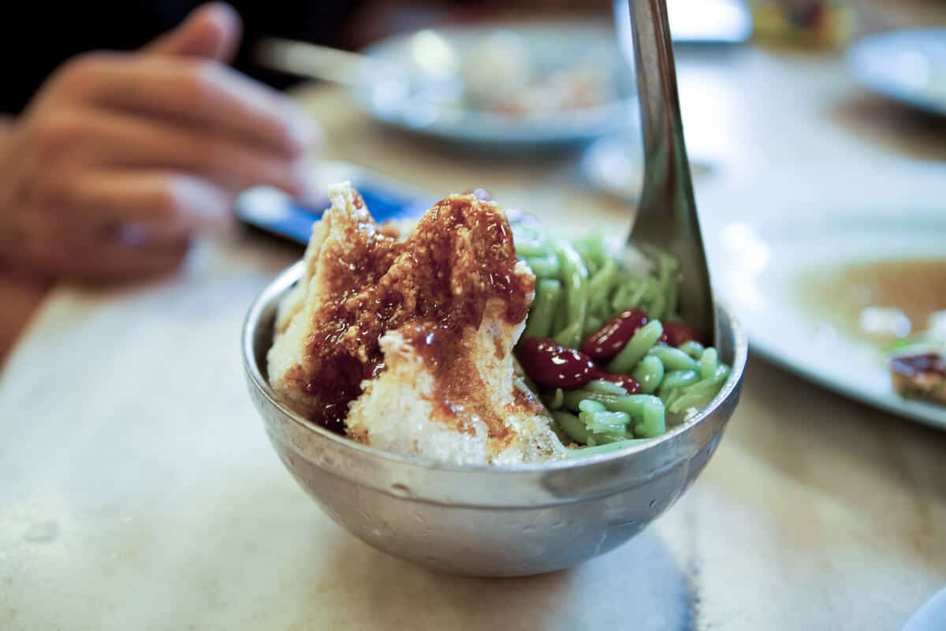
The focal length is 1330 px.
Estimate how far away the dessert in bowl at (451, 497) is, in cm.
36.8
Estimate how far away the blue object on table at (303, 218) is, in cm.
56.0
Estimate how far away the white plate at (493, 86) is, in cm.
70.6
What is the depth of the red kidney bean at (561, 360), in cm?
39.3
